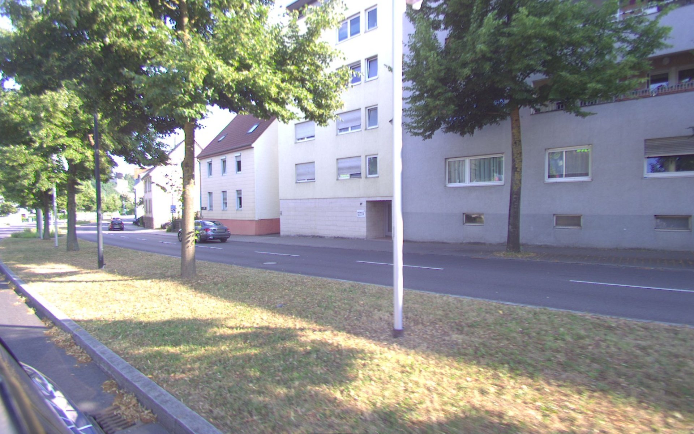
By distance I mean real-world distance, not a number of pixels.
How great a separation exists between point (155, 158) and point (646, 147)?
19778 mm

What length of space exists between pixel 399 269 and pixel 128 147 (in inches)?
535

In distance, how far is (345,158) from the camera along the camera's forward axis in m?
21.4

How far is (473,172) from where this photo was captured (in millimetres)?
16772

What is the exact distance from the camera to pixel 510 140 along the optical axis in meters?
15.2

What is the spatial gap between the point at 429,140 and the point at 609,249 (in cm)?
855

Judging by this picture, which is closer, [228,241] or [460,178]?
[460,178]

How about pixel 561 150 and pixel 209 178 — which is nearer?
pixel 561 150

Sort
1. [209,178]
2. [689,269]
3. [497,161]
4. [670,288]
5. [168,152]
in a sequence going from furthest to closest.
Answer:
1. [209,178]
2. [168,152]
3. [497,161]
4. [689,269]
5. [670,288]

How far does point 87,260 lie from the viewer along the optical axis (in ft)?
42.6

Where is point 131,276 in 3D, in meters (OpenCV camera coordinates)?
(-5.00, 1.41, 8.57)

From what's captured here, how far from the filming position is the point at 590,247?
13.6m

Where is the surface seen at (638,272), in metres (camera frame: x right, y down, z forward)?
(7.58, 1.40, 9.23)

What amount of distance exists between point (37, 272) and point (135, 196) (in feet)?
213

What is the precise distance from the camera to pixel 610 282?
7.82m

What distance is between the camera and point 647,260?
10610mm

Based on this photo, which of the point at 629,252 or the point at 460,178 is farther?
the point at 460,178

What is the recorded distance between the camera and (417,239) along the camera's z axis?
18.3 metres

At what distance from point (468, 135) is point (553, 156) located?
11.5ft

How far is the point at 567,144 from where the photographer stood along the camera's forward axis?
14.0m

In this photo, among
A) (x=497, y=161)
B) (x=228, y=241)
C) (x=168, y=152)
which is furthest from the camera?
(x=228, y=241)

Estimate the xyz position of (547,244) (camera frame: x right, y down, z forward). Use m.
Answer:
(8.26, 1.12, 14.51)

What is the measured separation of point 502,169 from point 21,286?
1659 centimetres
